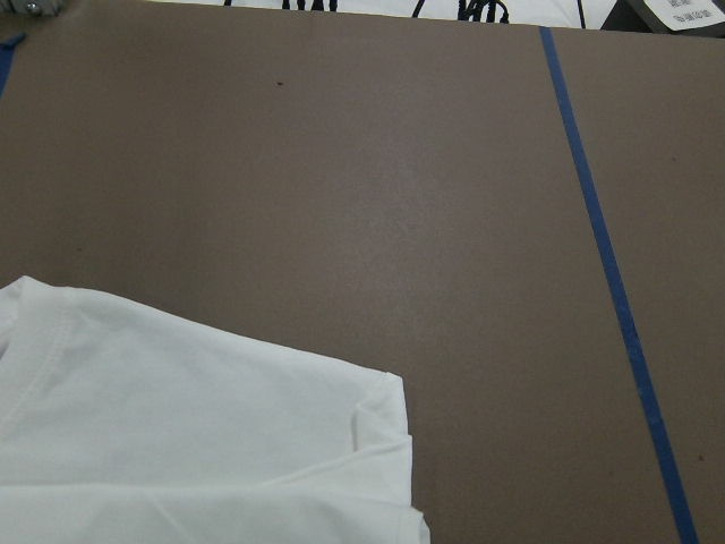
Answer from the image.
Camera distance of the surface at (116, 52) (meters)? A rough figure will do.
0.37
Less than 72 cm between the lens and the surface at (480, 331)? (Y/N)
Y
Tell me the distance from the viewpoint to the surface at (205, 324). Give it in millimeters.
289
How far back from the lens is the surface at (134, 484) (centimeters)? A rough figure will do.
25
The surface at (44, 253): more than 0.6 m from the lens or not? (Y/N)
N
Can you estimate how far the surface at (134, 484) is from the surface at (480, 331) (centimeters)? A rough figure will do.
20
